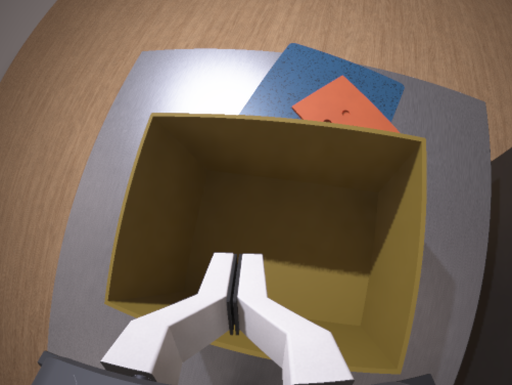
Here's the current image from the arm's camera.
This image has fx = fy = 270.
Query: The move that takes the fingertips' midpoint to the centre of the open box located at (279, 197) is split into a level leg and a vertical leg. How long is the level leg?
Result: about 40 millimetres
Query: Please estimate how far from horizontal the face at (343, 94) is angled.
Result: about 0 deg
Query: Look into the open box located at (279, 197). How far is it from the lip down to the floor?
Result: about 196 millimetres
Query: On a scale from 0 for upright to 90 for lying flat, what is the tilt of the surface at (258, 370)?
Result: about 90 deg
